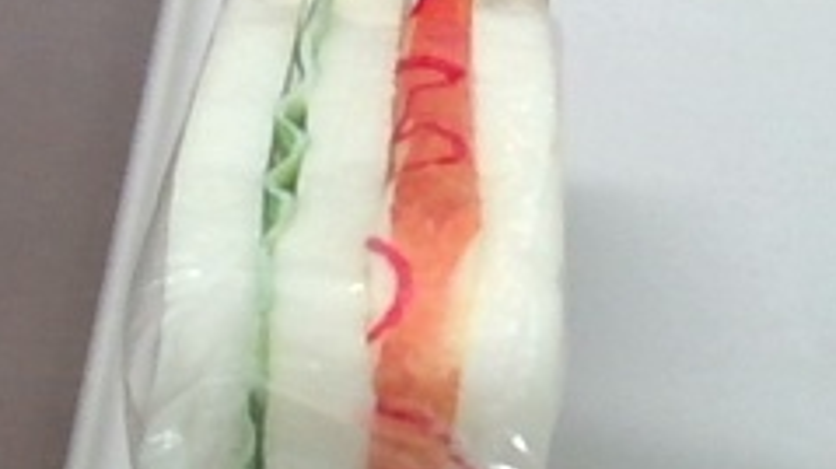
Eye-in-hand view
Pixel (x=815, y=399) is 0.0 centimeters above the table.
